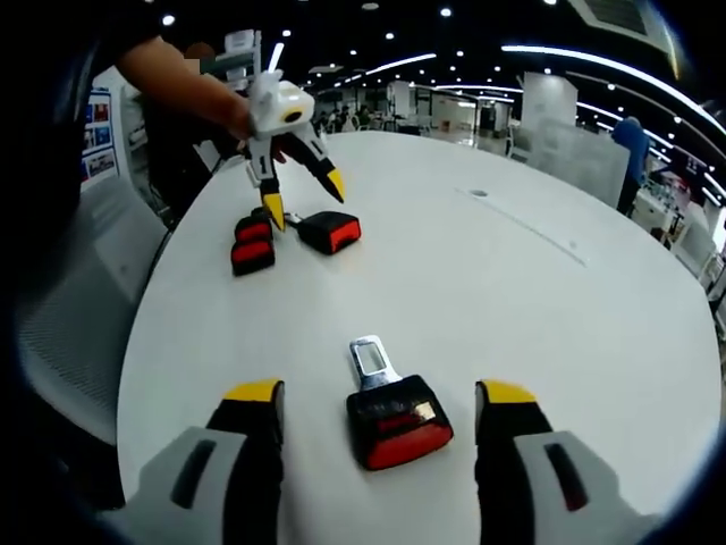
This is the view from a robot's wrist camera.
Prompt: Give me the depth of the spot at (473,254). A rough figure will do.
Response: 26 centimeters

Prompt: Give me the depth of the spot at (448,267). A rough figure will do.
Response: 25 centimeters

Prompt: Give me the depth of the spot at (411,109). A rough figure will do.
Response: 501 centimeters

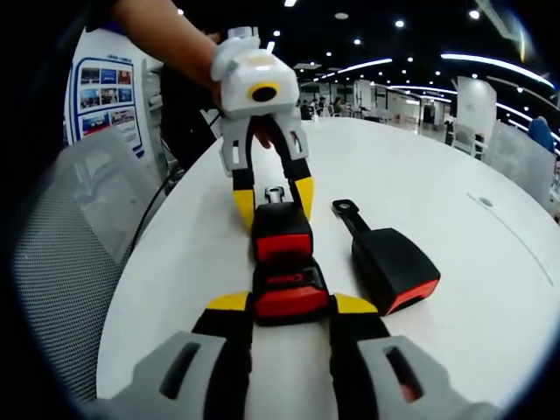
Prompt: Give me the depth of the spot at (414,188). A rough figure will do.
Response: 26 centimeters

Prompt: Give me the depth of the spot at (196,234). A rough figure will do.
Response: 20 centimeters

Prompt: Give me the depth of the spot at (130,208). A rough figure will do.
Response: 22 centimeters

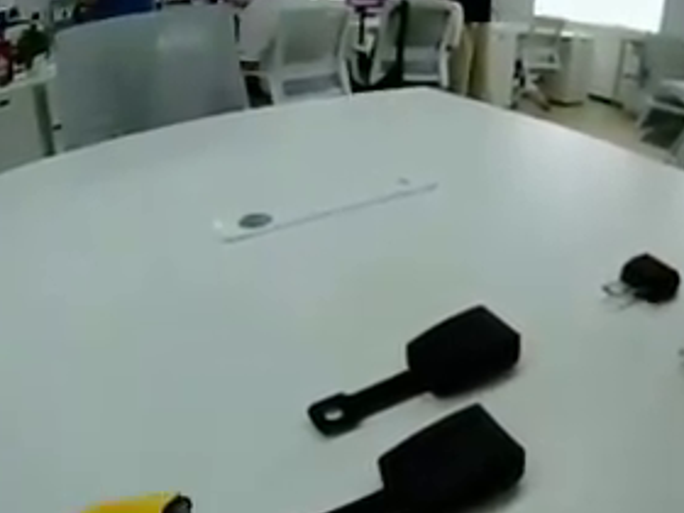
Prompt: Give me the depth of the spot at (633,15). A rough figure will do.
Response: 388 centimeters

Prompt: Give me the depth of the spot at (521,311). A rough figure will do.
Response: 42 centimeters

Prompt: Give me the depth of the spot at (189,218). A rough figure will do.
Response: 61 centimeters

